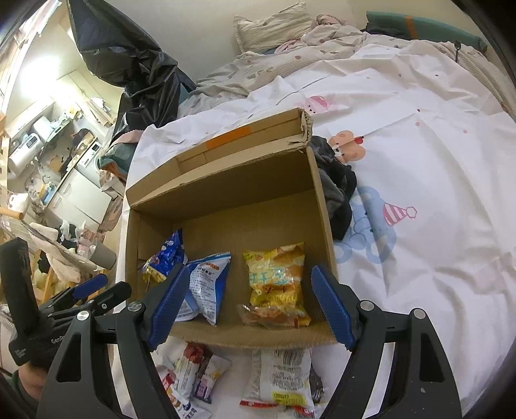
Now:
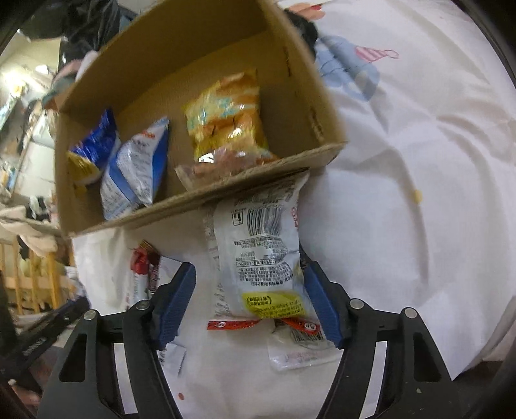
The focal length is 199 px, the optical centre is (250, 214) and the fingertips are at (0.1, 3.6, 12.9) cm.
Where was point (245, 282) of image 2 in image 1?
[275, 385]
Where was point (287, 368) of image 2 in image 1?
out of view
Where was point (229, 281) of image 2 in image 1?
[265, 383]
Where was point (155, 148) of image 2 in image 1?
[218, 276]
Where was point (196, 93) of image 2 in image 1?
[257, 245]
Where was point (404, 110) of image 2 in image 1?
[407, 273]
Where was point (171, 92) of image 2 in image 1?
[233, 229]
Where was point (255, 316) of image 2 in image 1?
[276, 402]
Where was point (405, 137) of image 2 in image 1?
[401, 297]
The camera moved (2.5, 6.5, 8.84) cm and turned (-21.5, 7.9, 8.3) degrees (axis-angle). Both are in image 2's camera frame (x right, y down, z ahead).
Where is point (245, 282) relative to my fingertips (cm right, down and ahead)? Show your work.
Match in image 1: (275, 385)
Lens distortion: too large to triangulate
Estimated depth ≈ 11.3 cm
Right of the camera = (x − centre x) × depth ÷ focal length = (245 − 250) × 11.3 ÷ 199 = -0.3 cm
Down from the camera = (y − centre y) × depth ÷ focal length = (282 − 214) × 11.3 ÷ 199 = 3.9 cm
Offset = (right, down, depth) − fingertips = (-0.3, 3.9, 11.3) − (0.1, 3.6, 12.9) = (-0.4, 0.3, -1.6) cm
Between the fingers? yes
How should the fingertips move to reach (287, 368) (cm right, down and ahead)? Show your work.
Match in image 1: out of view, so can't triangulate
Estimated depth ≈ 12.4 cm
Right of the camera ≈ 3.0 cm
Down from the camera ≈ 12.6 cm
Offset = (right, down, depth) − fingertips = (3.0, 12.6, 12.4) − (0.1, 3.6, 12.9) = (2.9, 9.0, -0.5) cm
Between the fingers? no
